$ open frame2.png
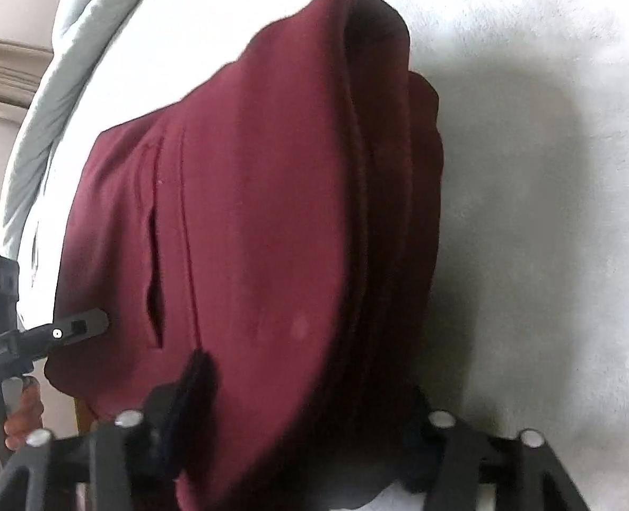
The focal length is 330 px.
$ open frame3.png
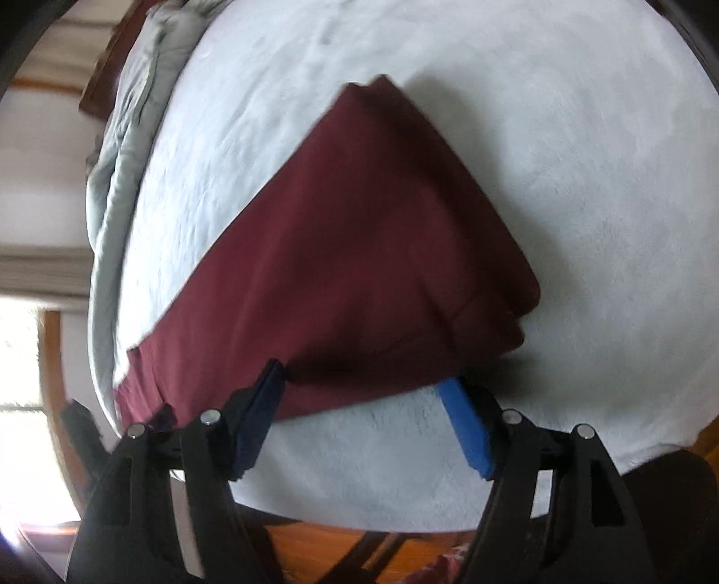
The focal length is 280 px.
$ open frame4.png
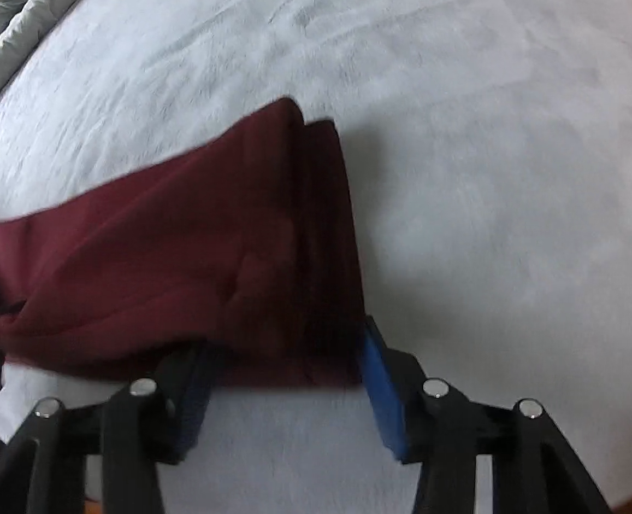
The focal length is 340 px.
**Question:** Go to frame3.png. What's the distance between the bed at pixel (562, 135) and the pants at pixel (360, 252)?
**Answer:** 5 in

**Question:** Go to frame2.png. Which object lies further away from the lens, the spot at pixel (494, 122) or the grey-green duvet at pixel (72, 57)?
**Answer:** The grey-green duvet at pixel (72, 57)

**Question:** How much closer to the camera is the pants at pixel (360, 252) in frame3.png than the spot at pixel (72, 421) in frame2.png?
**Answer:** 41 in

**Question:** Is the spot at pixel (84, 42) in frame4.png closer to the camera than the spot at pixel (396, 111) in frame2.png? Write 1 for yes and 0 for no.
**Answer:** 0

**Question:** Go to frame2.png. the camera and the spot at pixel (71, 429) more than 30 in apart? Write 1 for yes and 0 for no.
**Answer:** 1

